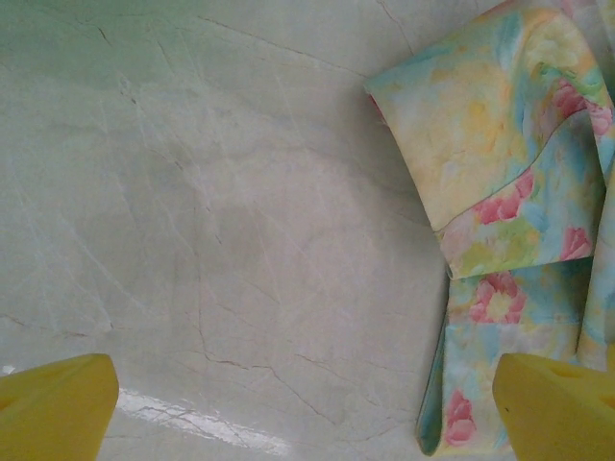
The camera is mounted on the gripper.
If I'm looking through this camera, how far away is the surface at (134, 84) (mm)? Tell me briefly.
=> It's 160 millimeters away.
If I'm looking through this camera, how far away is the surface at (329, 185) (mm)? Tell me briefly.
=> It's 199 millimeters away.
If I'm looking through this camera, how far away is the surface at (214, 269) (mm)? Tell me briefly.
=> It's 184 millimeters away.
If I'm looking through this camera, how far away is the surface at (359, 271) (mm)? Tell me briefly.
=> It's 214 millimeters away.
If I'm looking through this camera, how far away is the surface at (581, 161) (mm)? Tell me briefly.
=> It's 215 millimeters away.
